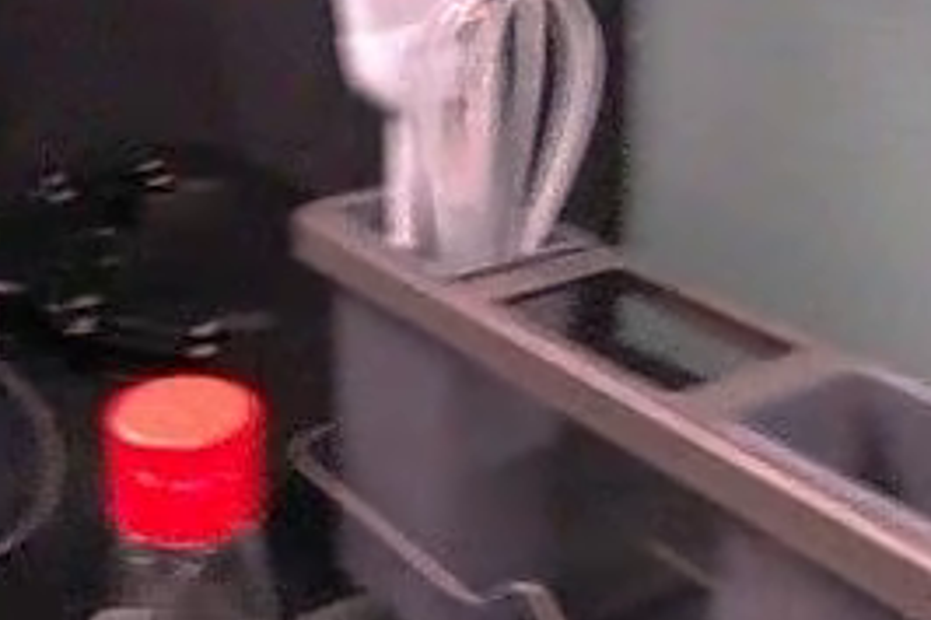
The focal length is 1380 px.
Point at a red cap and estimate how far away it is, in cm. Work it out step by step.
Pixel: (183, 436)
Edges: (183, 376), (183, 544)
Size in pixels = 544 - 376 = 168 px
True size ≈ 3.3 cm
Distance from the camera = focal length × true size / size in pixels = 1380 × 3.3 / 168 = 27.1 cm
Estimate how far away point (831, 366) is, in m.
0.31
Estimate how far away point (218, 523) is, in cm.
26.5
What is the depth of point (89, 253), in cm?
49.4
